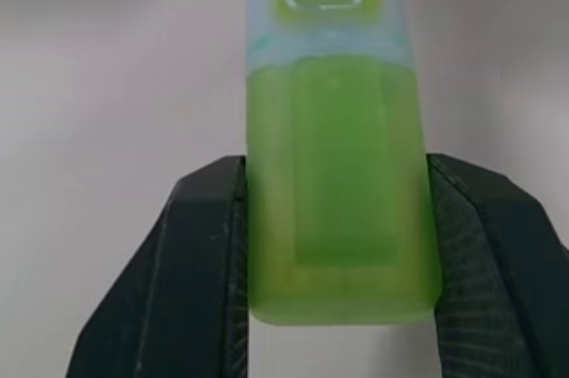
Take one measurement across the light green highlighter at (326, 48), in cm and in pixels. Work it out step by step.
Actual span ~ 2.4 cm
Endpoints: (247, 49), (409, 47)
Span in the image = sqrt((409 - 247)**2 + (49 - 47)**2) = 162 px
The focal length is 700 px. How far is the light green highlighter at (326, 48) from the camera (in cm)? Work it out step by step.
Depth = focal length * actual span / span in the image = 700 * 2.4 / 162 = 10.4 cm
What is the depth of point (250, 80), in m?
0.101
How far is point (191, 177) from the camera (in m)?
0.086
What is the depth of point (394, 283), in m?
0.082
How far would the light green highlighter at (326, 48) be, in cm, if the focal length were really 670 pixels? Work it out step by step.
Depth = focal length * actual span / span in the image = 670 * 2.4 / 162 = 9.9 cm
